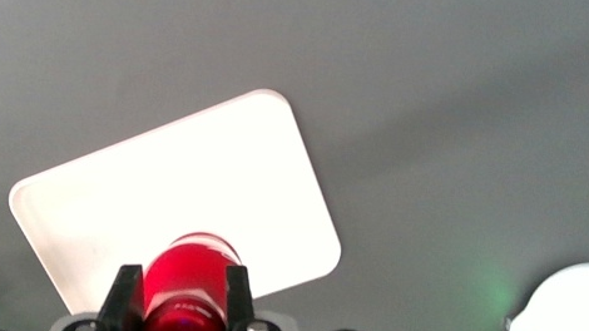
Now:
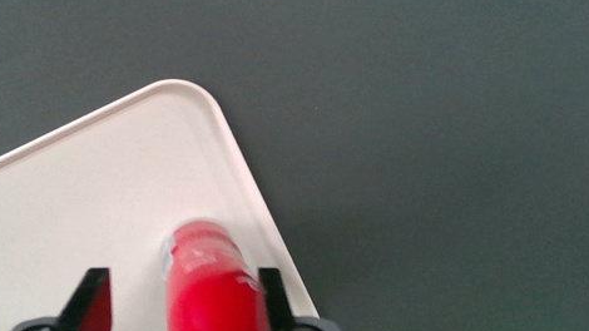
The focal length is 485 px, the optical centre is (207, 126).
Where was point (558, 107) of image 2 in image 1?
[503, 132]
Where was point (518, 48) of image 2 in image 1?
[484, 94]
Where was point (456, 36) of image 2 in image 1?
[442, 84]
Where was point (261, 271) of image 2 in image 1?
on the gripper
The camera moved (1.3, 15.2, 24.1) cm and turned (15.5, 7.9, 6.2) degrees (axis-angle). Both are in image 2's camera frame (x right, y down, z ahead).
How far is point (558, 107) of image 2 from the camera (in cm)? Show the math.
In image 1: (503, 132)
Lens distortion: small
Corrected for the turn = (503, 132) rotated by (-15.5, -7.9, -6.2) degrees = (431, 234)
Shift in x = 431 - 558 = -127 px
Pixels from centre = 431 - 207 = 224 px
Depth = (focal length * move right - pixels from centre * move ahead) / shift = (485 * 1.3 - 224 * 24.1) / (-127) = (630.5 - 5398.4) / (-127) = -4767.9 / (-127) = 37.5 cm
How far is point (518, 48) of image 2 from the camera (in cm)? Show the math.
In image 1: (484, 94)
Lens distortion: small
Corrected for the turn = (484, 94) rotated by (-15.5, -7.9, -6.2) degrees = (406, 199)
Shift in y = 199 - 48 = 151 px
Pixels from centre = 199 - 126 = 73 px
Depth = (focal length * move down - pixels from centre * move ahead) / shift = (485 * 15.2 - 73 * 24.1) / 151 = (7372 - 1759.3) / 151 = 5612.7 / 151 = 37.2 cm
